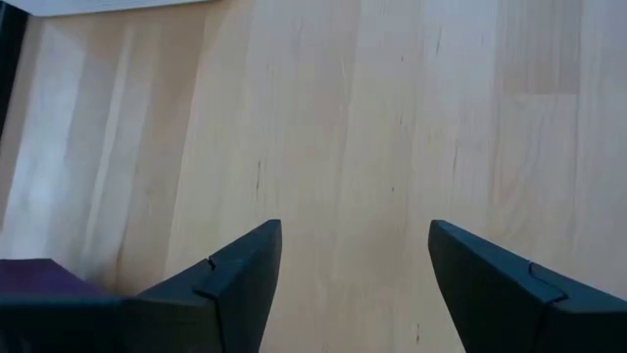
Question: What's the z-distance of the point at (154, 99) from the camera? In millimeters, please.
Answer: Maybe 288 millimeters.

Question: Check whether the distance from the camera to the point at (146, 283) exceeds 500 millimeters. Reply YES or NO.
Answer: NO

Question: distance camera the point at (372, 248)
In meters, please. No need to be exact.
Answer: The depth is 0.22 meters.

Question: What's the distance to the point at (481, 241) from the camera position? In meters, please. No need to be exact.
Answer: 0.08 meters, roughly.

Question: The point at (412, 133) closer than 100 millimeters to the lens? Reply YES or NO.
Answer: NO

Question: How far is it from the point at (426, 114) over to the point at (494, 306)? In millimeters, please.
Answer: Roughly 171 millimeters in a straight line.

